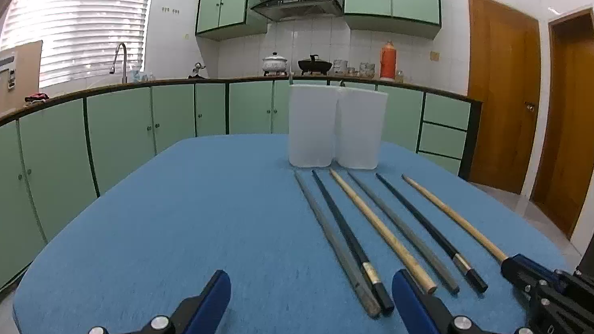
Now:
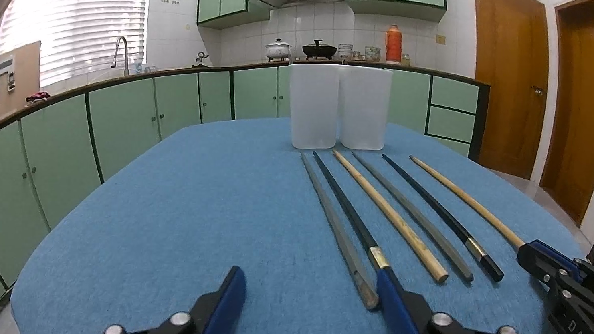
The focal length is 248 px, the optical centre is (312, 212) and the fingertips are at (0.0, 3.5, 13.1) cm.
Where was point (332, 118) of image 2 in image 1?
[329, 138]
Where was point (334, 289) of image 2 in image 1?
[335, 300]
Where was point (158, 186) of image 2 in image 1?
[159, 200]
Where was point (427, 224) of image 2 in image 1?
[417, 241]
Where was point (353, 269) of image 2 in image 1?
[355, 282]
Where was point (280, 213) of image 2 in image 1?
[280, 230]
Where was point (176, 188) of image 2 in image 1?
[177, 202]
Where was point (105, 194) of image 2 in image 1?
[103, 206]
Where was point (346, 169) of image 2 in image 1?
[342, 188]
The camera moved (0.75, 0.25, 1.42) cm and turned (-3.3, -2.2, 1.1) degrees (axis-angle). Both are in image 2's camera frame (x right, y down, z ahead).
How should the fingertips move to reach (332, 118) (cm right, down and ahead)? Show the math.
In image 1: (329, 138)
Lens distortion: small
Without the rotation = (329, 138) rotated by (3.3, 2.2, -1.1) degrees = (337, 121)
Parallax in x = 337 - 332 = 5 px, too small to triangulate
Depth by eye ≈ 32.8 cm
Right of the camera ≈ 2.8 cm
Down from the camera ≈ -13.2 cm
From the fingertips = (right, down, depth) - fingertips = (2.8, -13.2, 32.8) - (0.0, 3.5, 13.1) = (2.8, -16.7, 19.7) cm
Would closing now pinch that exact spot? no
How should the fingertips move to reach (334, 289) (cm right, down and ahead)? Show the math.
In image 1: (335, 300)
Lens distortion: small
Without the rotation = (335, 300) rotated by (3.3, 2.2, -1.1) degrees = (346, 284)
Parallax in x = 346 - 334 = 12 px
Pixels from centre = 346 - 312 = 34 px
Depth = (focal length · move right - pixels from centre · move ahead) / parallax = (248 · 0.75 - 34 · 1.42) / 12 = (186 - 48.28) / 12 = 137.72 / 12 = 11.5 cm
Right of the camera ≈ 1.1 cm
Down from the camera ≈ 3.7 cm
From the fingertips = (right, down, depth) - fingertips = (1.1, 3.7, 11.5) - (0.0, 3.5, 13.1) = (1.1, 0.2, -1.6) cm
Would closing now pinch that exact spot? yes
